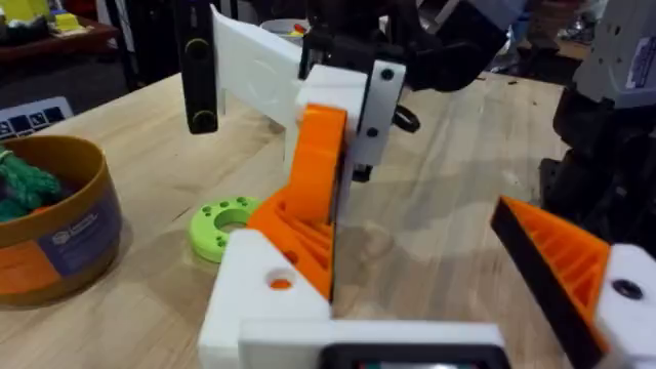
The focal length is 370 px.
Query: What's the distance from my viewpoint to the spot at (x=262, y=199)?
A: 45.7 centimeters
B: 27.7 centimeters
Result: A
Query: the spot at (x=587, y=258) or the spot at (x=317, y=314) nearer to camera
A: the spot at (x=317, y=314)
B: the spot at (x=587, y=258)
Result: A
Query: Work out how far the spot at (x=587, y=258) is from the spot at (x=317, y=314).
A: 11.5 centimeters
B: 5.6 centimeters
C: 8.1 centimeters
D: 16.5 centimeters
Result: A
